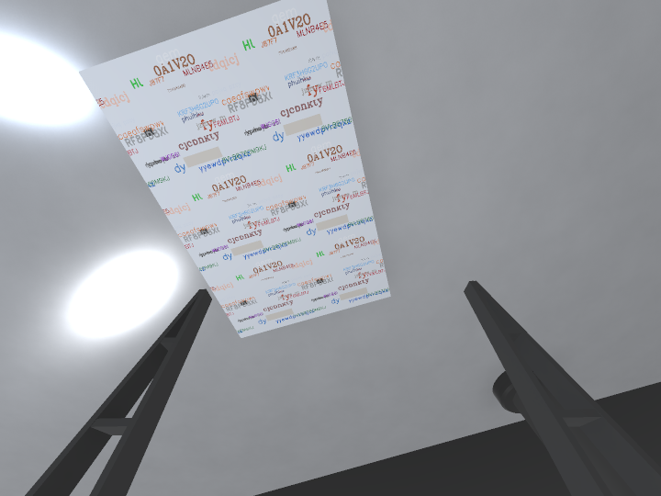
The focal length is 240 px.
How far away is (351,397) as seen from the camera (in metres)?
0.341

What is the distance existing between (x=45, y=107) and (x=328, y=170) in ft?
0.705

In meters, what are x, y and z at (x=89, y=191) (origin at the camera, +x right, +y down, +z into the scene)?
(-0.206, -0.048, 0.203)

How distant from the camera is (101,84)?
0.158 meters

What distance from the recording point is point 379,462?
6.819ft

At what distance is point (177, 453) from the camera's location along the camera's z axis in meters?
0.366

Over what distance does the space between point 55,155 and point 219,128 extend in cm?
14.1

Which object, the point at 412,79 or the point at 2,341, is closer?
the point at 412,79

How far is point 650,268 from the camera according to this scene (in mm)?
283

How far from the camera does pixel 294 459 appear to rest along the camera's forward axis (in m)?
0.397

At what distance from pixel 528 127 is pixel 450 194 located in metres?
0.082

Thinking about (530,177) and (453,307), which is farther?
(453,307)

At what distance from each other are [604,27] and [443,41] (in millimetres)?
125

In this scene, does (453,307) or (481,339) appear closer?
(453,307)

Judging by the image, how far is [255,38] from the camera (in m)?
0.154

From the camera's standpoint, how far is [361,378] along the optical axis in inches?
12.84

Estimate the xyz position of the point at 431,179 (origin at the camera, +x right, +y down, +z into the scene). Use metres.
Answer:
(0.094, -0.063, 0.220)
